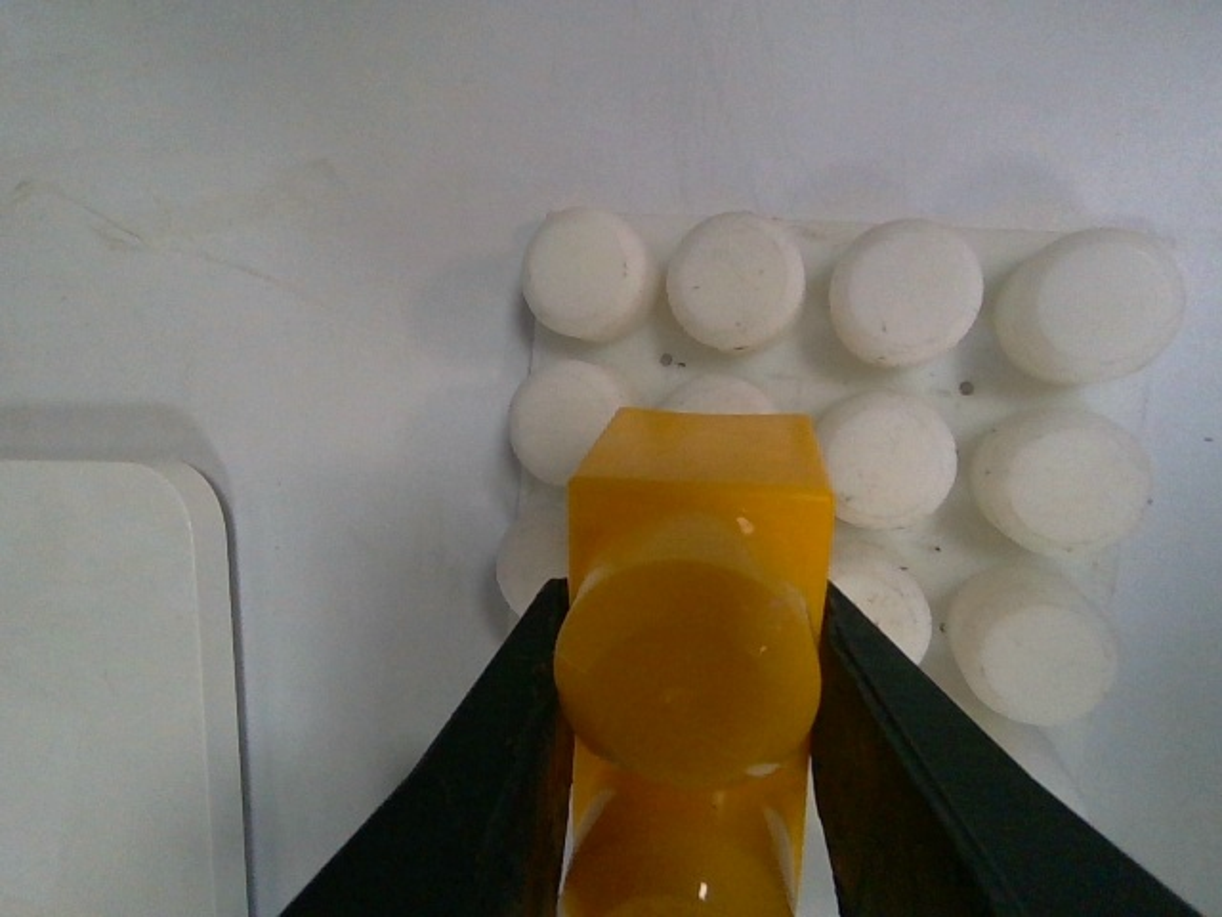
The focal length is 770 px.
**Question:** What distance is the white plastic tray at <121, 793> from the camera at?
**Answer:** Around 209 mm.

